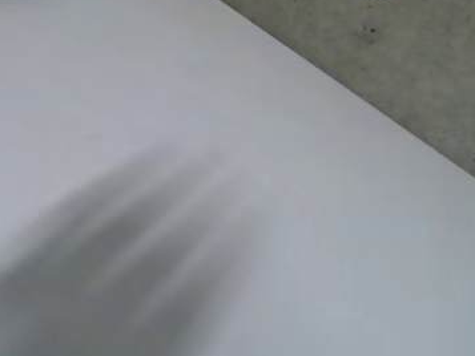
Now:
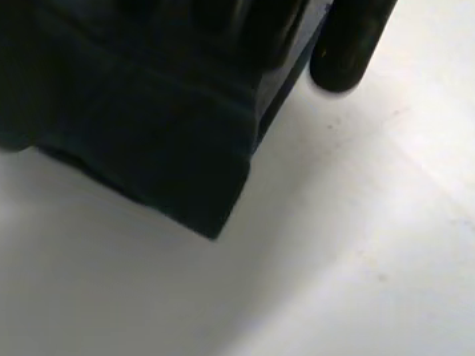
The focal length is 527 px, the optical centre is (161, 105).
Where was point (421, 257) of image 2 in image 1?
out of view
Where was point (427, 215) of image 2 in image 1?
out of view
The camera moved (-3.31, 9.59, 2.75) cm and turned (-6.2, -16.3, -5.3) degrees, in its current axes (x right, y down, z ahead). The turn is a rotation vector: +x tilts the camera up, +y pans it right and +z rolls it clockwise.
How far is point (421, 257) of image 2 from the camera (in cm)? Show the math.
In image 1: out of view, so can't triangulate
Estimated depth ≈ 15.1 cm
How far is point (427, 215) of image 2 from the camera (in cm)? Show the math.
In image 1: out of view, so can't triangulate
Estimated depth ≈ 16.3 cm
